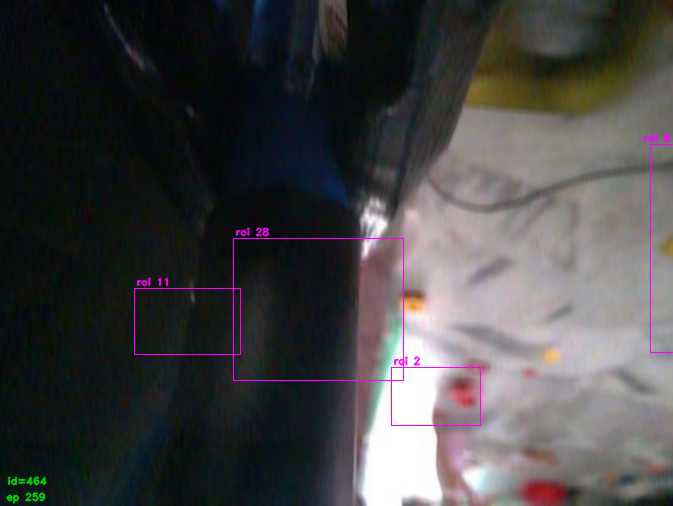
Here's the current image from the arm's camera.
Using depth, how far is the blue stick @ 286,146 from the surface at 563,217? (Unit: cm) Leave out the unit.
105.3

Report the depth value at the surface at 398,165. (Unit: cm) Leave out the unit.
6.2

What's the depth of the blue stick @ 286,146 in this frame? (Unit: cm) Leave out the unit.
6.5

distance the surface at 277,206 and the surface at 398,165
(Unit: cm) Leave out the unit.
1.8

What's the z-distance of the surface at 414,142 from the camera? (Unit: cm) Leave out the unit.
6.1

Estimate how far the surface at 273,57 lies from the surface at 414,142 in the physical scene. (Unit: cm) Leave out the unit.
2.9

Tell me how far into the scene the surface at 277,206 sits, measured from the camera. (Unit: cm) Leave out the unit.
6.0

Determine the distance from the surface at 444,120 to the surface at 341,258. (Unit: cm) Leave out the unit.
2.5

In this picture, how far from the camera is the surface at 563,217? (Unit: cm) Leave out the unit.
97.9

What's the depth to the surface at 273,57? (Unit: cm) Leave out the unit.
7.2

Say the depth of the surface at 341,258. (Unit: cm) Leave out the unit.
6.2

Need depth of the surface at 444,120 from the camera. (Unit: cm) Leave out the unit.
6.2

